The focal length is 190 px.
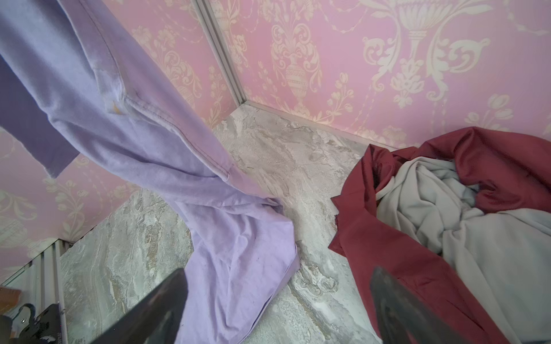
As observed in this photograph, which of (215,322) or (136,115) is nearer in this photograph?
(136,115)

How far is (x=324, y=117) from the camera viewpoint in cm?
58.0

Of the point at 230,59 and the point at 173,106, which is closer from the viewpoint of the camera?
the point at 173,106

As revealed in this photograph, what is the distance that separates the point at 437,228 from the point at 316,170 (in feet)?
0.858

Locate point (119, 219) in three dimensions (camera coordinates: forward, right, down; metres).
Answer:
(0.552, -0.451, 0.139)

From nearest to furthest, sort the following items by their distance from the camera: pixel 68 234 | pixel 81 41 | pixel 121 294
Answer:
pixel 81 41 < pixel 121 294 < pixel 68 234

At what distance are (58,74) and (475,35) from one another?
511 mm

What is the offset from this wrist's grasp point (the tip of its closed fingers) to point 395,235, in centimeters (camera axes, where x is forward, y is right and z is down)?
(15.1, 15.2, 3.1)

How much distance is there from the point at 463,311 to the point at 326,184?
27.8cm

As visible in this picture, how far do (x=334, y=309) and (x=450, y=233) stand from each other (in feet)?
0.636

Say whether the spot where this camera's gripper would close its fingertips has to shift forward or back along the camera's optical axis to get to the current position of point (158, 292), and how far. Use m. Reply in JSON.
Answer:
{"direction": "back", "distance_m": 0.019}

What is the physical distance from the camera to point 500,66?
0.274 metres

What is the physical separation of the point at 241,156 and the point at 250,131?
0.343 feet

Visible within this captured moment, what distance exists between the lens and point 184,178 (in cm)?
28.0

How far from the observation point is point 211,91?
0.741 metres

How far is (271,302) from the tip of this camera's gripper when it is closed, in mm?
290

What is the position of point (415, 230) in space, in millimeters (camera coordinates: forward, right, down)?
(276, 199, 85)

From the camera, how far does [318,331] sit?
0.292 metres

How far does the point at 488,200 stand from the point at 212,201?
15.77 inches

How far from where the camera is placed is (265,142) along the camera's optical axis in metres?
0.597

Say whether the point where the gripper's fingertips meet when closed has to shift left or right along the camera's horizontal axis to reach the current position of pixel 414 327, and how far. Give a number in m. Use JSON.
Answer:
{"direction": "right", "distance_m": 0.047}

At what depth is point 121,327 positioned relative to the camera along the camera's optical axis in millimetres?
60

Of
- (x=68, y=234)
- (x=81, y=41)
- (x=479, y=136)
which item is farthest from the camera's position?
(x=68, y=234)

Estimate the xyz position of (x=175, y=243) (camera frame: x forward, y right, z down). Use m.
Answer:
(0.453, -0.237, 0.168)

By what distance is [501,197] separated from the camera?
0.872ft

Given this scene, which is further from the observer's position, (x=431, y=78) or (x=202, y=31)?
(x=202, y=31)

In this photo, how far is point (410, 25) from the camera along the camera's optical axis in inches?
12.27
